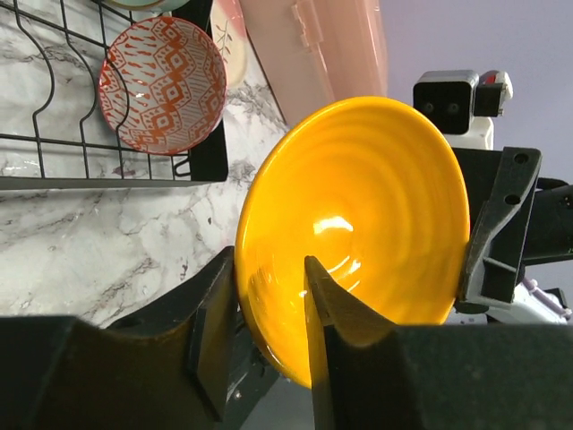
the small red-patterned bowl seen at (162,78) from gripper fingertips: 28 cm
the orange bowl seen at (359,190) or the dish rack seen at (58,143) closer to end-of-arm tool: The orange bowl
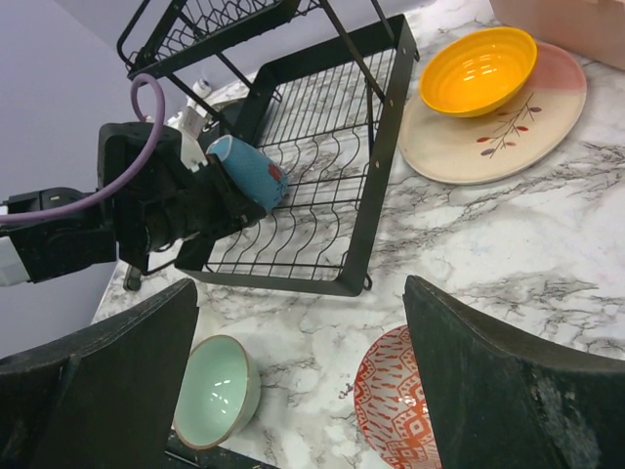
the blue mug seen at (259,178) from gripper fingertips: 38 cm
the small red-patterned bowl seen at (389,398) or the mint-green bowl seen at (220,391) closer to end-of-arm tool: The small red-patterned bowl
